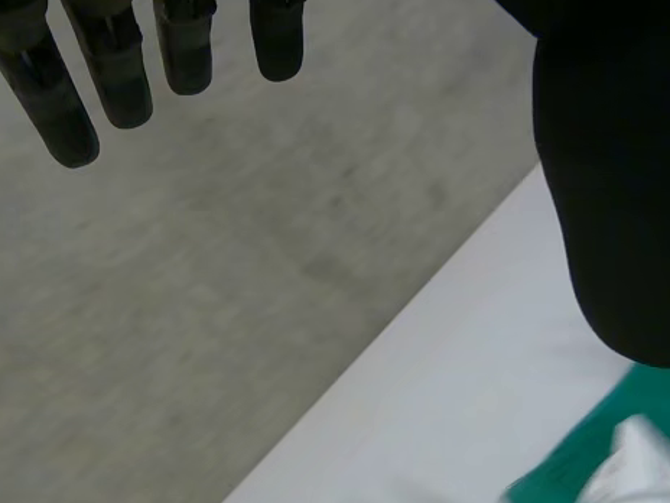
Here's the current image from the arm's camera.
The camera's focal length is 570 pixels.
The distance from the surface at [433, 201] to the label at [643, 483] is 51 centimetres.
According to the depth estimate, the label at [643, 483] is 25 centimetres from the camera.
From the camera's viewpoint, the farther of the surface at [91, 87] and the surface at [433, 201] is the surface at [433, 201].
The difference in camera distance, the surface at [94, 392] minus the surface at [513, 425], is 22 centimetres.
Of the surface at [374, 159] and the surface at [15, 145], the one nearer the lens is the surface at [15, 145].
